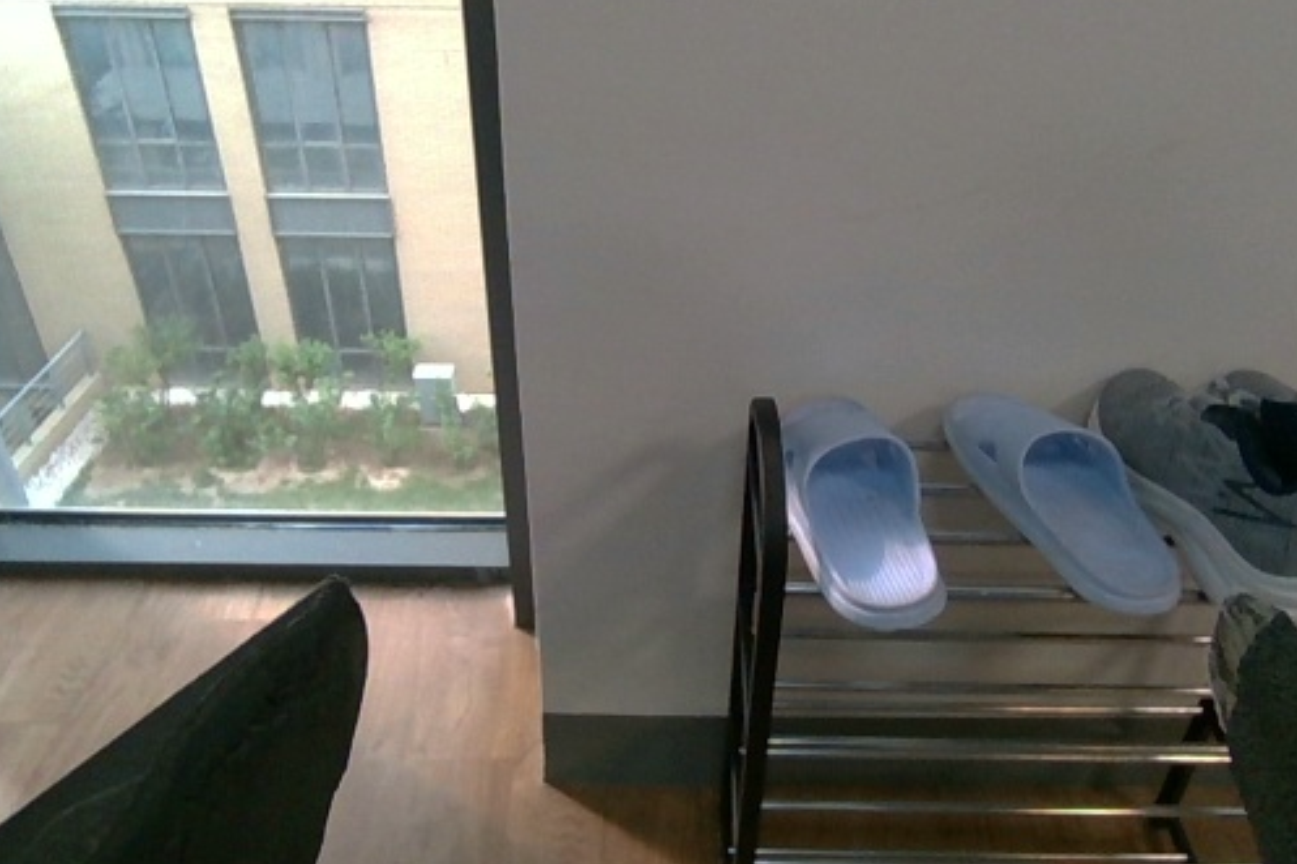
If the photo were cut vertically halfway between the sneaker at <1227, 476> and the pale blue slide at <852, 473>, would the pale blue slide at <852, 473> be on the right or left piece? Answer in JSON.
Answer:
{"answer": "left"}
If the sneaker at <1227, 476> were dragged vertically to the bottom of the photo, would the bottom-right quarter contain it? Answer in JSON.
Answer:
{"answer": "yes"}
